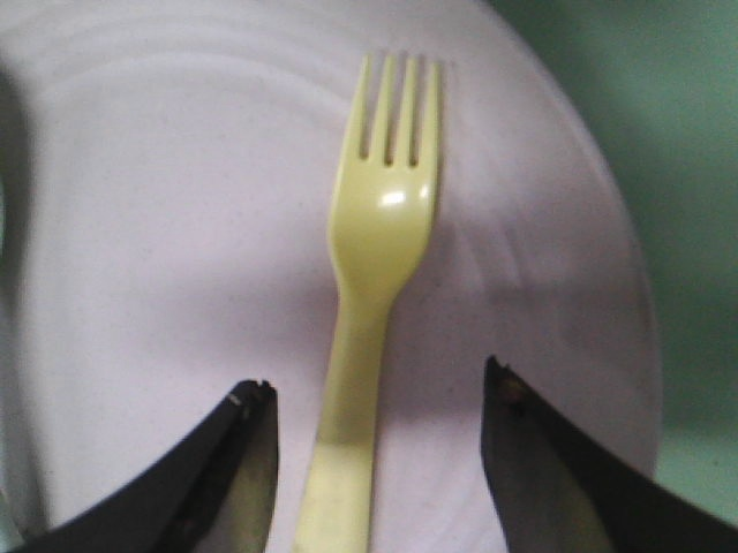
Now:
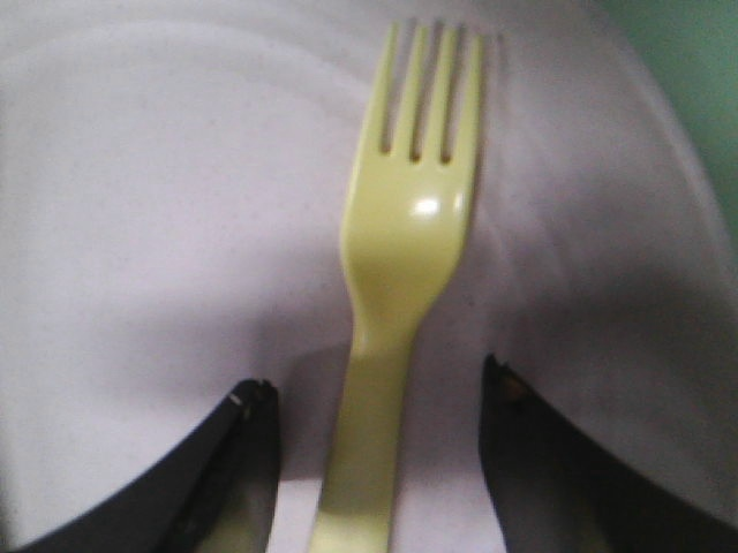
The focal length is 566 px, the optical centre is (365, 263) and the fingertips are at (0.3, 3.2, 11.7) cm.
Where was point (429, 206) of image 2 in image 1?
[401, 203]
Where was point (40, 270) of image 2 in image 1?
[79, 260]
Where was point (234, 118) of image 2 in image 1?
[240, 131]
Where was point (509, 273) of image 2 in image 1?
[468, 259]
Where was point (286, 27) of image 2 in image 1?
[283, 57]
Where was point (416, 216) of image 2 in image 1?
[391, 211]
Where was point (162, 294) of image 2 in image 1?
[181, 279]
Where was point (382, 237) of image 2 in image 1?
[361, 228]
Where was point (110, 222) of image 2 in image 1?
[137, 220]
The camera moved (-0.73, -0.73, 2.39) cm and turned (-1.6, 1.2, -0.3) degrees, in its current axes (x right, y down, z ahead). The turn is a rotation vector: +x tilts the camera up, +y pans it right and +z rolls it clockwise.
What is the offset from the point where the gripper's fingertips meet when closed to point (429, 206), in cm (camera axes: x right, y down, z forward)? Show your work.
Match in image 1: (401, 203)
Lens distortion: small
Corrected for the turn = (401, 203) rotated by (1.6, -1.2, 0.3) degrees = (390, 187)
Parallax in x = 390 - 429 = -39 px
Pixels from centre = 390 - 365 = 25 px
Depth = (focal length * move right - pixels from centre * move ahead) / parallax = (566 * (-0.73) - 25 * 2.39) / (-39) = (-413.18 - 59.75) / (-39) = -472.93 / (-39) = 12.1 cm
Right of the camera = (x - centre x) * depth / focal length = (429 - 365) * 12.1 / 566 = 1.4 cm
Down from the camera = (y - centre y) * depth / focal length = (206 - 263) * 12.1 / 566 = -1.2 cm
Offset = (right, down, depth) - fingertips = (1.4, -1.2, 12.1) - (0.3, 3.2, 11.7) = (1.1, -4.4, 0.4) cm
Between the fingers? no
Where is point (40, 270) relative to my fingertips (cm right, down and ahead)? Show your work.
Match in image 1: (79, 260)
Lens distortion: small
Corrected for the turn = (79, 260) rotated by (1.6, -1.2, 0.3) degrees = (64, 243)
Parallax in y = 243 - 270 = -27 px
Pixels from centre = 243 - 263 = -20 px
Depth = (focal length * move down - pixels from centre * move ahead) / parallax = (566 * (-0.73) - (-20) * 2.39) / (-27) = (-413.18 - (-47.8)) / (-27) = -365.38 / (-27) = 13.5 cm
Right of the camera: about -7.6 cm
Down from the camera: about 0.2 cm
Offset = (right, down, depth) - fingertips = (-7.6, 0.2, 13.5) - (0.3, 3.2, 11.7) = (-7.9, -3.0, 1.8) cm
Between the fingers? no
